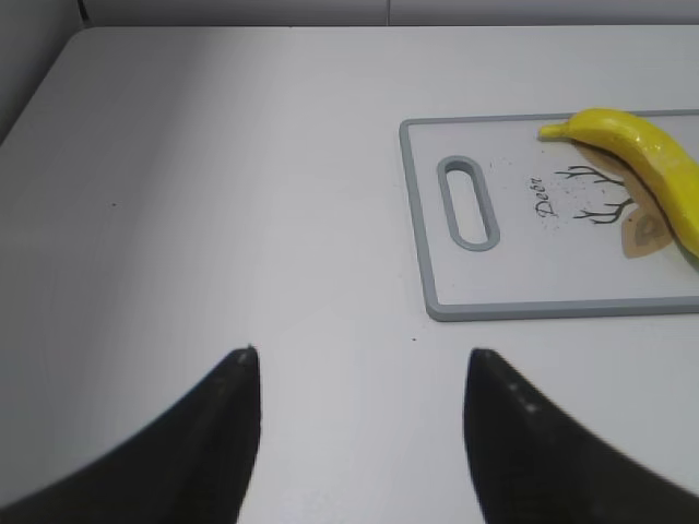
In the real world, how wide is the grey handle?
41 millimeters.
